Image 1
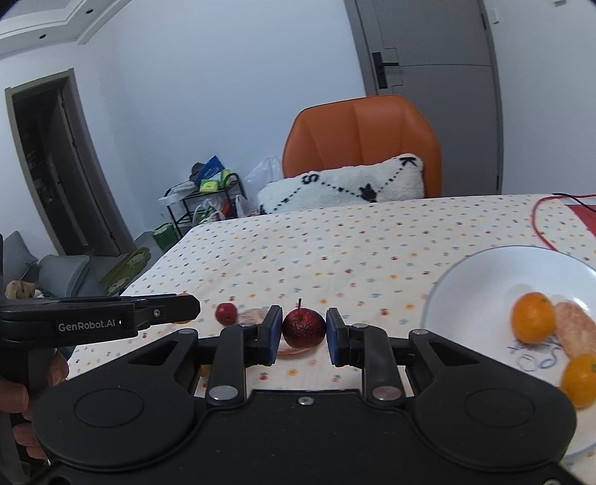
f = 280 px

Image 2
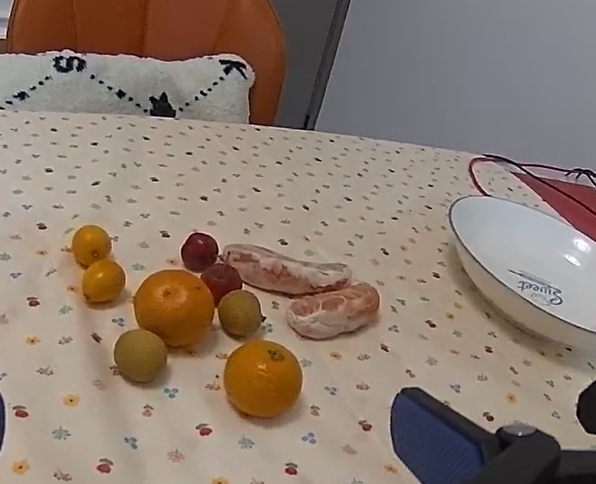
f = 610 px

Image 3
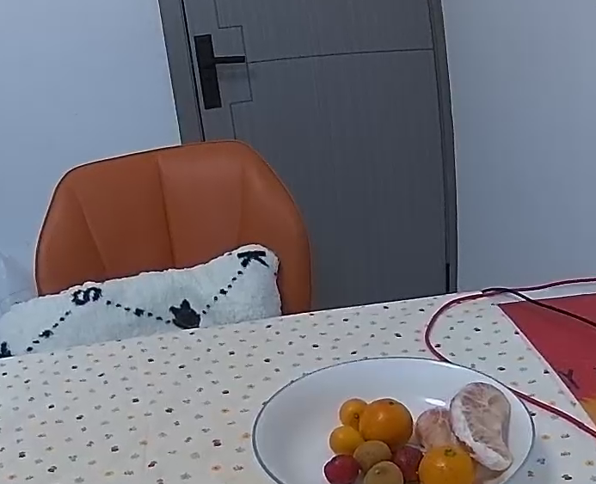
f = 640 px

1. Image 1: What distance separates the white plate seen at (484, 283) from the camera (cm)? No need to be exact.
Maybe 22 centimeters.
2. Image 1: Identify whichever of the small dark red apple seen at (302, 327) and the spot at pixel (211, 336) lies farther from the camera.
The spot at pixel (211, 336), I'd say.
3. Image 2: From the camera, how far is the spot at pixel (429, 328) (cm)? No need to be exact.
Maybe 41 centimeters.
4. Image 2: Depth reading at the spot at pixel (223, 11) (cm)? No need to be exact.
The spot at pixel (223, 11) sits about 100 centimeters away.
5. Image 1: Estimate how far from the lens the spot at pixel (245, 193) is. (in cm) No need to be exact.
Looks like 208 centimeters.
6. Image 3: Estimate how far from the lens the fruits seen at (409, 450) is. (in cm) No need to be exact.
Roughly 43 centimeters.
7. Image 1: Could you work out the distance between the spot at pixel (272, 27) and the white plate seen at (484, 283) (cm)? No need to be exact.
Straight line: 188 centimeters.
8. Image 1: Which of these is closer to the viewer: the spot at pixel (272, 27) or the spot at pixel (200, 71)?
The spot at pixel (272, 27) is closer to the camera.
